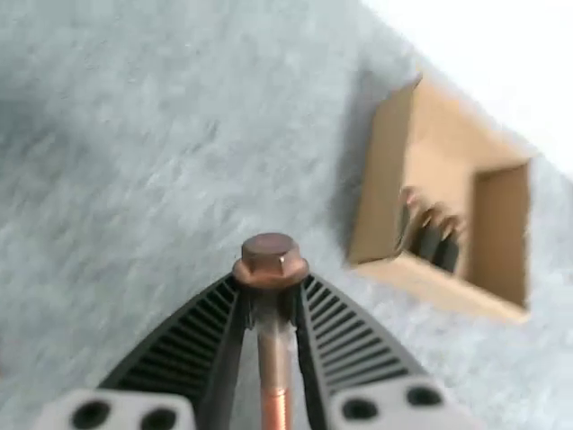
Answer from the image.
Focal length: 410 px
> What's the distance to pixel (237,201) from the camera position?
Its depth is about 27.1 cm.
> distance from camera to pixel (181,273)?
About 24.1 cm.
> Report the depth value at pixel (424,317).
Looks like 33.3 cm.
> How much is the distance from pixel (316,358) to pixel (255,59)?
~26.7 cm
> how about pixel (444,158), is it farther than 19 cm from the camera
yes
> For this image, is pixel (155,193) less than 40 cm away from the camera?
yes
